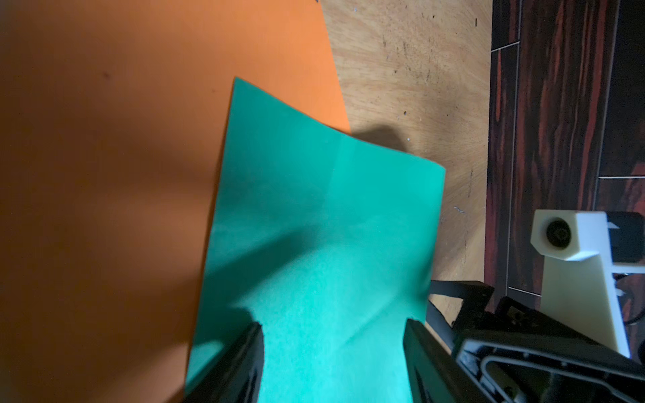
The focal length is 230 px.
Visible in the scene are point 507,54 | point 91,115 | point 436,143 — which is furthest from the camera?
point 507,54

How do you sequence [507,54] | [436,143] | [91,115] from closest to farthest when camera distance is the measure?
[91,115] < [436,143] < [507,54]

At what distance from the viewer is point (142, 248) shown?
66 millimetres

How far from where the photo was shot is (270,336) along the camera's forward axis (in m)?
0.100

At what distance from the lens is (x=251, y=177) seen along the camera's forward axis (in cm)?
8.7

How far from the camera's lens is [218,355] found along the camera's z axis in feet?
0.273

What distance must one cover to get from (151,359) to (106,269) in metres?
0.029

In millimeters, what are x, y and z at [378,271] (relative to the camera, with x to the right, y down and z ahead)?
(29, 39, 139)

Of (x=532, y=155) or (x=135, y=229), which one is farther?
(x=532, y=155)

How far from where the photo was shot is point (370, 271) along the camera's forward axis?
13.6 cm

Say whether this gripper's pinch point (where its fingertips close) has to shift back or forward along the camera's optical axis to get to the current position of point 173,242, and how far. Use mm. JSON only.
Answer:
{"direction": "back", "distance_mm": 24}

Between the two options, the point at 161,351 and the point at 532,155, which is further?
the point at 532,155

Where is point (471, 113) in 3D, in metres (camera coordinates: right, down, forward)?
(0.198, -0.120, 0.318)

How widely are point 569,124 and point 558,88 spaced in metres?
0.060

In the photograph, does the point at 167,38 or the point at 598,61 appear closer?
the point at 167,38

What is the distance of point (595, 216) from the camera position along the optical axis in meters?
0.140

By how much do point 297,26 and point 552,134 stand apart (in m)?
0.504

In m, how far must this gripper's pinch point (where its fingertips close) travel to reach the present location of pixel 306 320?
0.023

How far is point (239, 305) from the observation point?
0.088m

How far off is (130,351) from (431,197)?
164 millimetres

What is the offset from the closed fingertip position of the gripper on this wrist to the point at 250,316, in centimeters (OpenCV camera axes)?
(-3.2, -0.7, -0.3)

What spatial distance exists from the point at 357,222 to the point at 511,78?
0.484m

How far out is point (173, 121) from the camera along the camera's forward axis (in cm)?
6.9

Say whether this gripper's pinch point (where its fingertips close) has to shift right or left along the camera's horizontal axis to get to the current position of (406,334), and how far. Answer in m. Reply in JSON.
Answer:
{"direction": "right", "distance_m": 0.030}

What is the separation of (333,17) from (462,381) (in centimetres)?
14.8

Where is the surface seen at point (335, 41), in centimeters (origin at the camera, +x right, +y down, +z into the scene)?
(0.3, -7.8, 11.6)

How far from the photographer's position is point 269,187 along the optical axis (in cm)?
9.3
